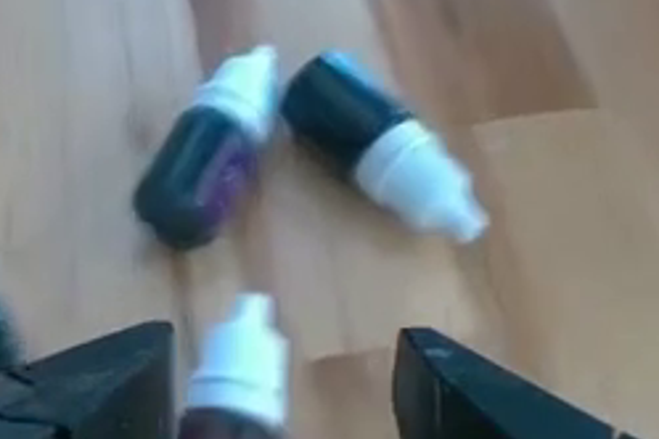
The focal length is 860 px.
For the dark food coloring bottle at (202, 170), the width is 1.8 centimetres.
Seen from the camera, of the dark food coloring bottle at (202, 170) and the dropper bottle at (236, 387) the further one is the dark food coloring bottle.
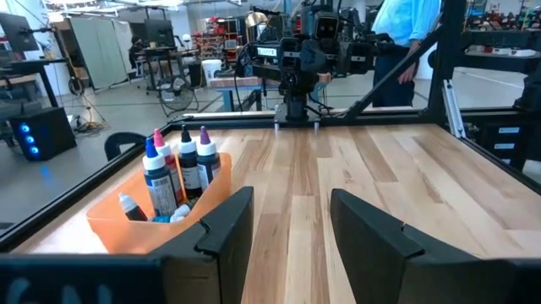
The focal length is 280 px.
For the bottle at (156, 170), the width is 3.3 centimetres.
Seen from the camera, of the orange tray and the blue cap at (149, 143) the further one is the blue cap.
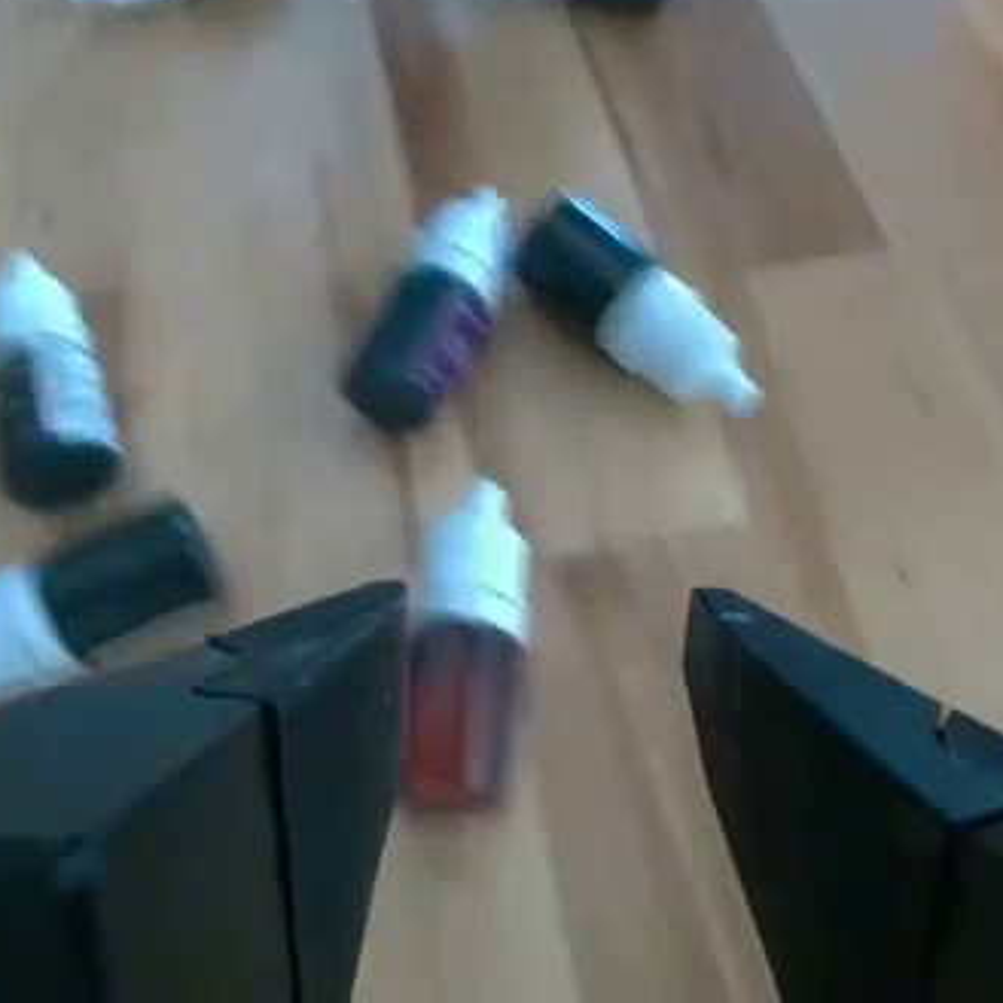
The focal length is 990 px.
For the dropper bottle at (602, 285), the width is 1.7 centimetres.
